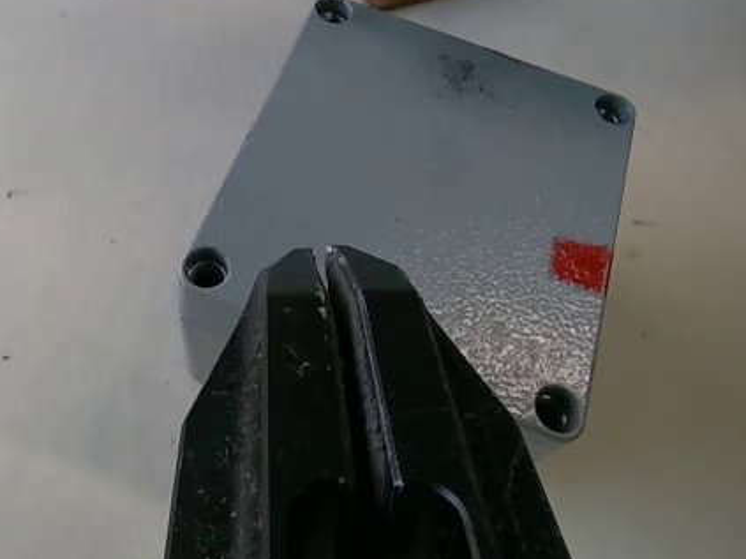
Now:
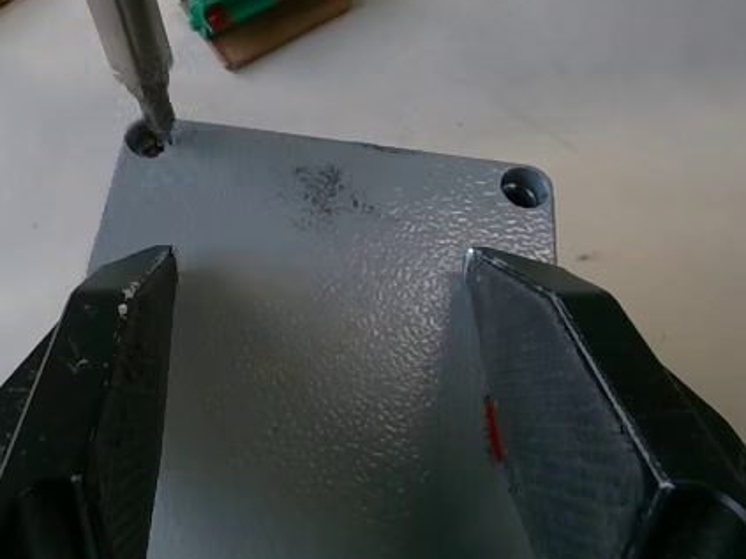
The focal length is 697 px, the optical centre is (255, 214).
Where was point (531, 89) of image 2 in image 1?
[621, 81]
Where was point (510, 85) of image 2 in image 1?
[603, 74]
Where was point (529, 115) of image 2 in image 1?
hidden
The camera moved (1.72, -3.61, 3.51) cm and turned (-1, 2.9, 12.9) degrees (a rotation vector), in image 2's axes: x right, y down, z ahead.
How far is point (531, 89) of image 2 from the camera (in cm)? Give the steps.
In image 1: (621, 81)
Lens distortion: small
With the camera's turn undone = (621, 81) rotated by (1, -2.9, -12.9) degrees = (540, -1)
Disparity in y = -1 - 89 = -90 px
Pixels from centre = -1 - 214 = -215 px
Depth = (focal length * move down - pixels from centre * move ahead) / disparity = (697 * (-3.61) - (-215) * 3.51) / (-90) = (-2516.17 - (-754.65)) / (-90) = -1761.52 / (-90) = 19.6 cm
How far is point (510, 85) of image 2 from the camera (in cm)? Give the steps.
In image 1: (603, 74)
Lens distortion: small
With the camera's turn undone = (603, 74) rotated by (1, -2.9, -12.9) degrees = (521, -4)
Disparity in y = -4 - 85 = -89 px
Pixels from centre = -4 - 214 = -218 px
Depth = (focal length * move down - pixels from centre * move ahead) / disparity = (697 * (-3.61) - (-218) * 3.51) / (-89) = (-2516.17 - (-765.18)) / (-89) = -1750.99 / (-89) = 19.7 cm
